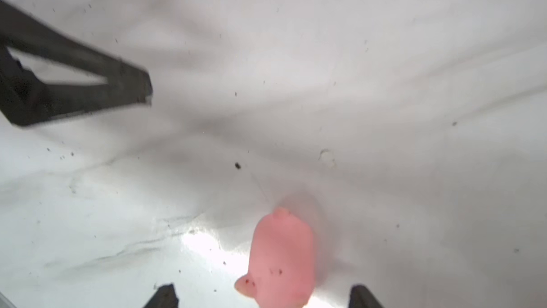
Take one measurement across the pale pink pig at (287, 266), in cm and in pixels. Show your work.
Actual size ≈ 3.1 cm
Edge pixels: (250, 252), (314, 276)
Size in pixels = √((314 - 250)² + (276 - 252)²) = 68 px
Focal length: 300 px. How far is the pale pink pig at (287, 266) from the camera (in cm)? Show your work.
Depth = focal length × actual size / size in pixels = 300 × 3.1 / 68 = 13.7 cm
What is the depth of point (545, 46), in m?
0.126
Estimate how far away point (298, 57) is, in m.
0.165
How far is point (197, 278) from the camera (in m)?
0.177
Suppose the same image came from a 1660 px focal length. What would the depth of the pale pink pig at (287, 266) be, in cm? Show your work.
Depth = focal length × actual size / size in pixels = 1660 × 3.1 / 68 = 75.7 cm
